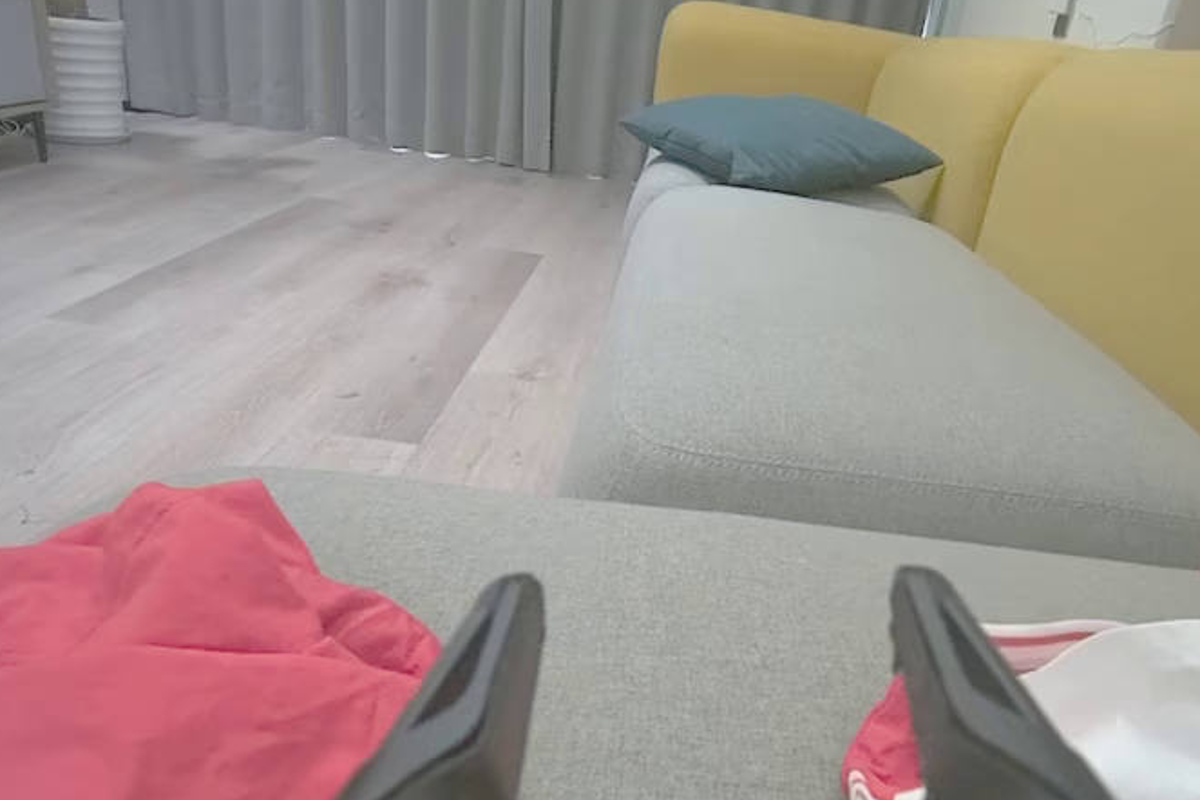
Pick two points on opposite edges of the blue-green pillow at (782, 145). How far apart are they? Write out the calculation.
Physical size ≈ 53.9 cm
Edges: (650, 145), (922, 145)
Size in the image = 922 − 650 = 272 px
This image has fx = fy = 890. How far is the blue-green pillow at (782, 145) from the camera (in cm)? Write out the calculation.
Distance = focal length × physical size ÷ size in the image = 890 × 53.9 ÷ 272 = 176.4 cm
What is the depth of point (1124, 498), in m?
0.66
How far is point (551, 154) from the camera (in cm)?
355.9
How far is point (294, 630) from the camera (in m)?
0.26
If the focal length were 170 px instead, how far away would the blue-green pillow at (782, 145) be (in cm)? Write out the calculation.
Distance = focal length × physical size ÷ size in the image = 170 × 53.9 ÷ 272 = 33.7 cm
